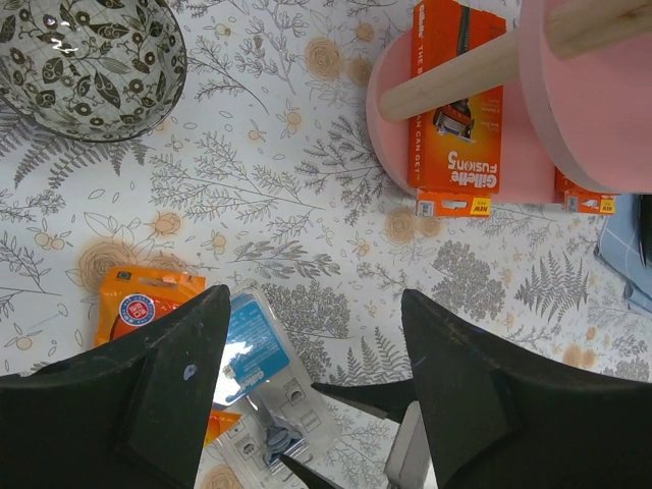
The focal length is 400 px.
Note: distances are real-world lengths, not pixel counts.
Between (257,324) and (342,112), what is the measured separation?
0.216 m

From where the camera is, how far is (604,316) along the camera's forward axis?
60.2cm

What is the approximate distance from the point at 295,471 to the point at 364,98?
33.7 cm

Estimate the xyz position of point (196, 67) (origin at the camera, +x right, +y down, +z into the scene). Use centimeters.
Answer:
(-10.1, -14.9, 32.7)

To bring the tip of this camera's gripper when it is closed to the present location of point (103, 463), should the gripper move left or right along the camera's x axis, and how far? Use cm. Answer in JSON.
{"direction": "left", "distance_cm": 3.5}

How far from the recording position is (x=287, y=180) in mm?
369

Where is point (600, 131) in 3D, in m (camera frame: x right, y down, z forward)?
(0.177, -0.073, 0.248)

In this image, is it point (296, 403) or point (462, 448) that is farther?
point (296, 403)

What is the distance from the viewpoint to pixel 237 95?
34.3cm

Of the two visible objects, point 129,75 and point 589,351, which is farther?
point 589,351

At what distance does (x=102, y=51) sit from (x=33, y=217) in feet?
0.431

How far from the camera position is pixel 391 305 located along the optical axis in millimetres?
429

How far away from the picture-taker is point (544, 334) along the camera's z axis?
1.783ft

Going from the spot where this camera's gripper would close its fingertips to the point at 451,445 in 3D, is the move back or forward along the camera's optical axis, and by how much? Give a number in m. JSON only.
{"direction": "back", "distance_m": 0.054}

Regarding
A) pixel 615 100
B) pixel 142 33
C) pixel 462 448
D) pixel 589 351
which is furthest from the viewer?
pixel 589 351

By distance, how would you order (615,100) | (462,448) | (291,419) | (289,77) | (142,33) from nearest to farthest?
(462,448), (615,100), (142,33), (289,77), (291,419)

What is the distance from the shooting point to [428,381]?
115 mm

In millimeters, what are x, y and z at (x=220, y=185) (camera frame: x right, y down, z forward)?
(-84, -53, 343)

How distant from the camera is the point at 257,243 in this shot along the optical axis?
360mm

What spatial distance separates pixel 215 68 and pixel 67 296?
8.54 inches

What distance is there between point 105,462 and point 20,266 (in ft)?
0.929

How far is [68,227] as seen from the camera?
0.297 metres

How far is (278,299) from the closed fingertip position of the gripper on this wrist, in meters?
0.228

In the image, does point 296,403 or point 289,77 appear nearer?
point 289,77

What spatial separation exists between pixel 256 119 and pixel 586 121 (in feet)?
0.811

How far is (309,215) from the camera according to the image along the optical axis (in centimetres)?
38.0

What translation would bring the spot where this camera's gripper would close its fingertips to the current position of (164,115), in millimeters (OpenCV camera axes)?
(-102, -107, 118)
